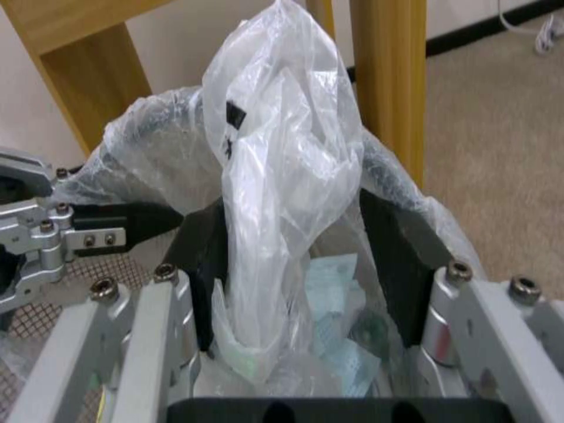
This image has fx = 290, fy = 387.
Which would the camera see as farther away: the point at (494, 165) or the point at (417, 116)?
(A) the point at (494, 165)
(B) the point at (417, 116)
A

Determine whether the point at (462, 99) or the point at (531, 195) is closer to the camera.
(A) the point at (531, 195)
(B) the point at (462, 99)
A

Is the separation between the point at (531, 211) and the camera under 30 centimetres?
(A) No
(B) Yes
A

